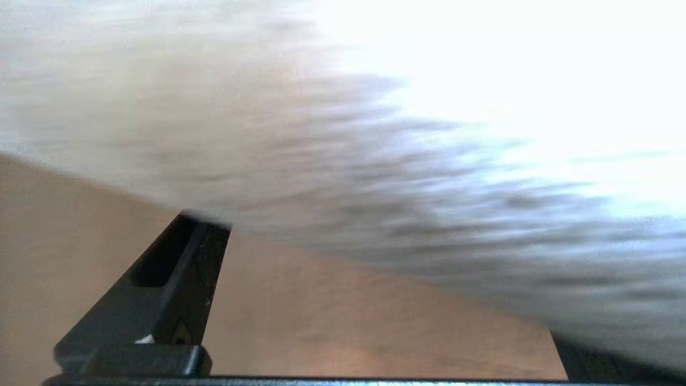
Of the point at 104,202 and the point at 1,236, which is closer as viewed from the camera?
the point at 104,202

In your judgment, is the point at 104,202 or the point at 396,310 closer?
the point at 396,310

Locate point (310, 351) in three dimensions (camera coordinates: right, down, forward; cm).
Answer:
(-2.0, 9.1, 19.8)

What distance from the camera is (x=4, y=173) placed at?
32.2cm

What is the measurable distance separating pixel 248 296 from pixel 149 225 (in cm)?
9.7

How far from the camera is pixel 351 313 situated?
0.613 ft

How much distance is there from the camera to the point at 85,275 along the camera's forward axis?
283 millimetres

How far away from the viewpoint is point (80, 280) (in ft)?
0.941

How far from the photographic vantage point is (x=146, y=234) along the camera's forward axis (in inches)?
9.80

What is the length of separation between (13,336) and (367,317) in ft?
1.297

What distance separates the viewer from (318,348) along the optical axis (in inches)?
7.70

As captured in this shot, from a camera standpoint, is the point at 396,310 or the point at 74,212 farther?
the point at 74,212

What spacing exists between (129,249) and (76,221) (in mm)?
68

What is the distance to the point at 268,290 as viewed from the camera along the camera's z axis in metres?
0.206

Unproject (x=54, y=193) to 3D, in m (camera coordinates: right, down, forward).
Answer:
(-0.248, 0.000, 0.291)

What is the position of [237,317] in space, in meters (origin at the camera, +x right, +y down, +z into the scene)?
(-0.068, 0.077, 0.216)

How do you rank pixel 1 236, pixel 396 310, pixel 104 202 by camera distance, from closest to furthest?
1. pixel 396 310
2. pixel 104 202
3. pixel 1 236

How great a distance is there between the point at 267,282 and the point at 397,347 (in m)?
0.083

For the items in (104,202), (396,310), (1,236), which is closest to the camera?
(396,310)

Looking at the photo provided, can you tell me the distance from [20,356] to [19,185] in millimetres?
180

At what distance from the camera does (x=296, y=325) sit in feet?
0.654

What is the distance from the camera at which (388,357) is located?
7.09 inches
